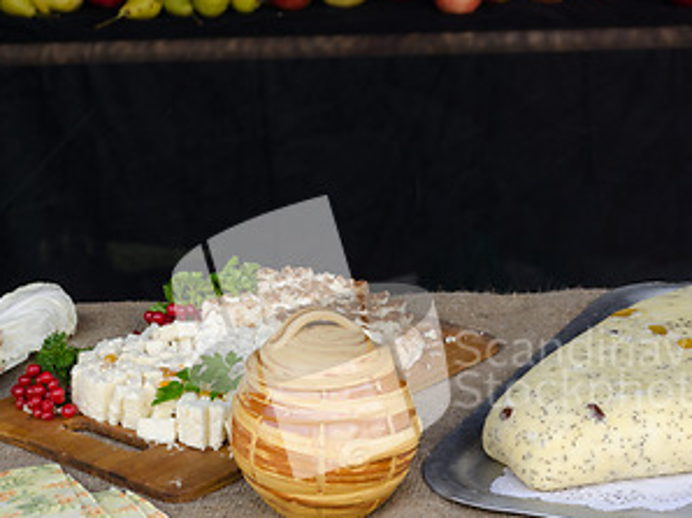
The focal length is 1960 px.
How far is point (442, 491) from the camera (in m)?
1.423
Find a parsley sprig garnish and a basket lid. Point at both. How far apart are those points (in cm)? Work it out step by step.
Parsley sprig garnish: at (203, 379), depth ≈ 150.7 cm
Basket lid: at (314, 347), depth ≈ 134.7 cm
Difference across the image ≈ 10.1 cm
Depth difference = 150.7 - 134.7 = 16.0 cm
Total distance = √(difference across the image² + depth difference²) = √(10.1² + 16.0²) = 18.9 cm
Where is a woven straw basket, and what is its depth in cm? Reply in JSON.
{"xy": [323, 421], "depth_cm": 133.9}
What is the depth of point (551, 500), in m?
1.397
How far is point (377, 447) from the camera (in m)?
1.349
